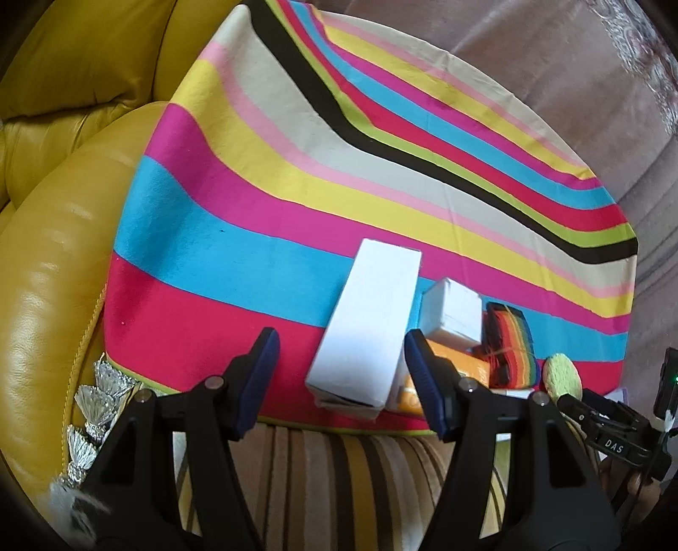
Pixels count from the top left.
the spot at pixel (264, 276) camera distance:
0.18 m
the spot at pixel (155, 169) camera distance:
0.13 m
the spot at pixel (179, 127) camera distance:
0.13 m
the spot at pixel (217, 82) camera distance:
0.15 m
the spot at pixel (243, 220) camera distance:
0.19 m
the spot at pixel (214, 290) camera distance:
0.16 m
